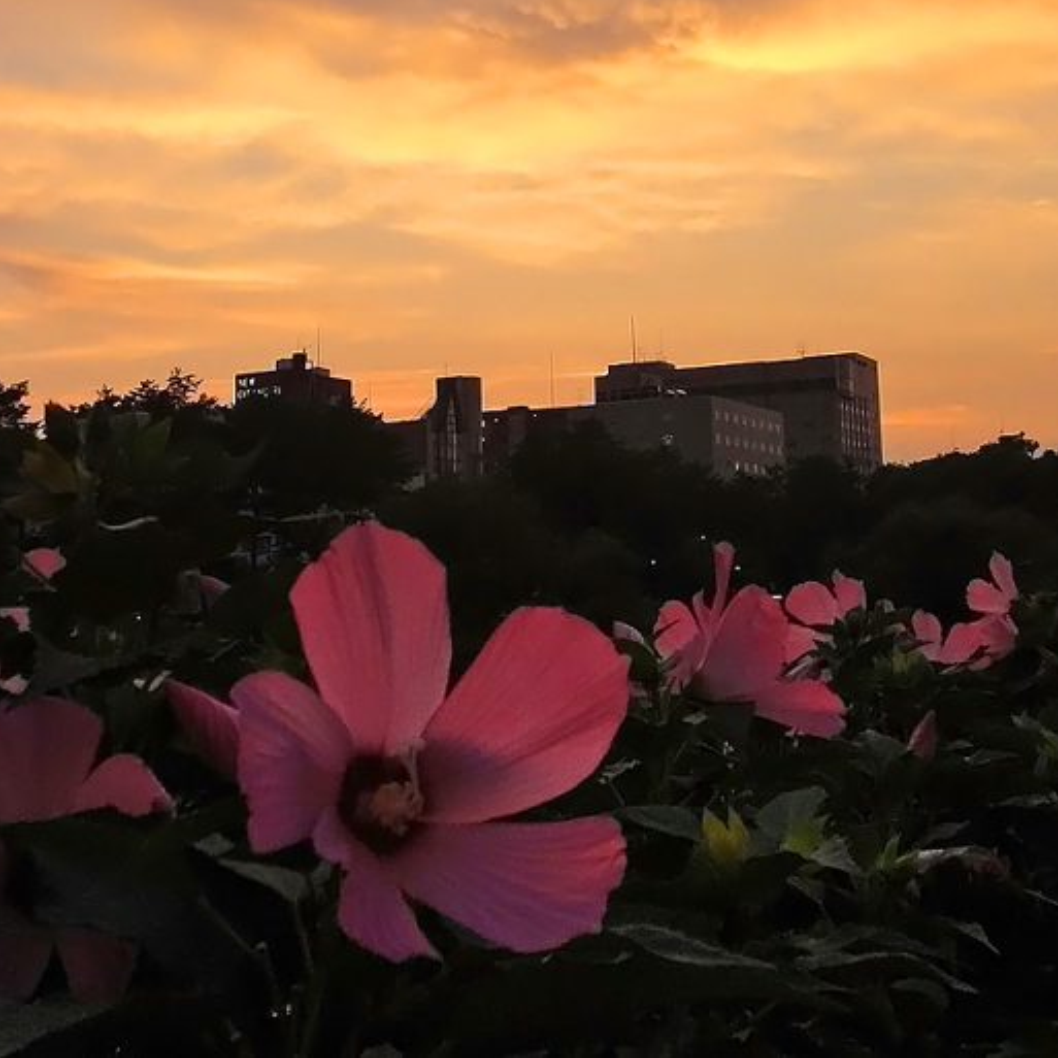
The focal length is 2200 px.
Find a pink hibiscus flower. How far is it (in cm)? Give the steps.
Position in the image: (434, 753)
Edges: (293, 588), (590, 931)
Size in pixels = sqrt((590 - 293)^2 + (931 - 588)^2) = 454 px
Actual size ≈ 19.3 cm
Depth = focal length * actual size / size in pixels = 2200 * 19.3 / 454 = 93.5 cm
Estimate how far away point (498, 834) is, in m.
0.94
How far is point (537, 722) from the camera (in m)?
0.94
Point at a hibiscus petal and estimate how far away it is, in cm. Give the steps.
Position in the image: (516, 877)
Edges: (351, 875), (617, 879)
Size in pixels = sqrt((617 - 351)^2 + (879 - 875)^2) = 266 px
Actual size ≈ 11.3 cm
Depth = focal length * actual size / size in pixels = 2200 * 11.3 / 266 = 93.5 cm
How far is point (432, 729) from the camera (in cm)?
94.1
